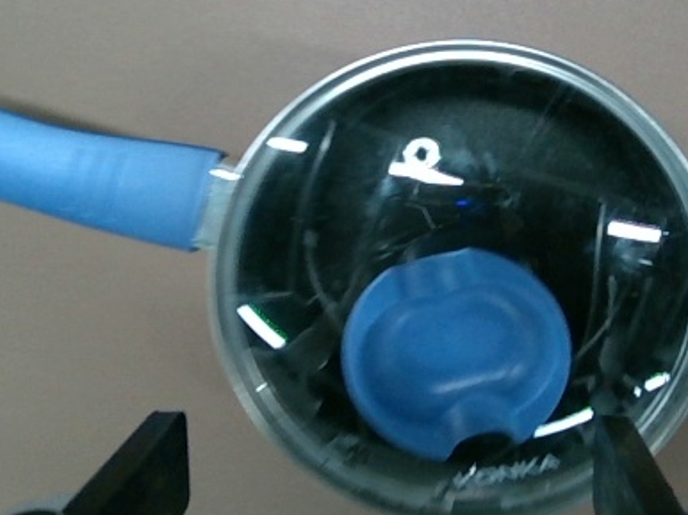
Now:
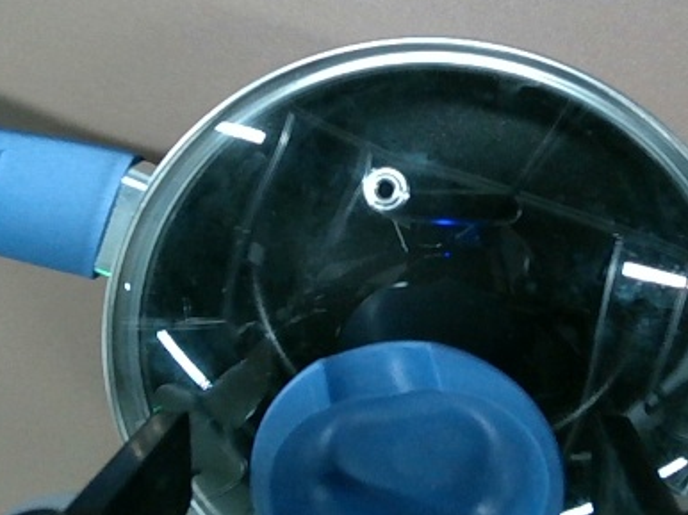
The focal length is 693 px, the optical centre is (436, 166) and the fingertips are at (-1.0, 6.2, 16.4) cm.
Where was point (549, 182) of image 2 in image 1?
[545, 158]
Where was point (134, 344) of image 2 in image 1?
[230, 311]
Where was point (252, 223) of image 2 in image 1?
[305, 212]
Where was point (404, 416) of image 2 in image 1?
[453, 307]
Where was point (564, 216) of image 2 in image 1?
[557, 186]
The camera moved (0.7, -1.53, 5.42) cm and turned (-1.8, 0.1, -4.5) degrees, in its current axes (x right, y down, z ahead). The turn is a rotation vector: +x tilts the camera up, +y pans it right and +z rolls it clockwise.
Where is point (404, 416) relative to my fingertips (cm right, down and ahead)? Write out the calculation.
Match in image 1: (453, 307)
Lens distortion: small
Corrected for the turn = (453, 307) rotated by (1.8, -0.1, 4.5) degrees = (441, 285)
Disparity in y = 285 - 416 = -131 px
Pixels from centre = 285 - 166 = 119 px
Depth = (focal length × move down - pixels from centre × move ahead) / disparity = (693 × (-1.53) - 119 × 5.42) / (-131) = (-1060.29 - 644.98) / (-131) = -1705.27 / (-131) = 13.0 cm
Right of the camera = (x - centre x) × depth / focal length = (404 - 436) × 13.0 / 693 = -0.6 cm
Down from the camera = (y - centre y) × depth / focal length = (416 - 166) × 13.0 / 693 = 4.7 cm
From the fingertips = (right, down, depth) - fingertips = (-0.6, 4.7, 13.0) - (-1.0, 6.2, 16.4) = (0.4, -1.5, -3.4) cm
Would the fingertips close on that exact spot? maybe
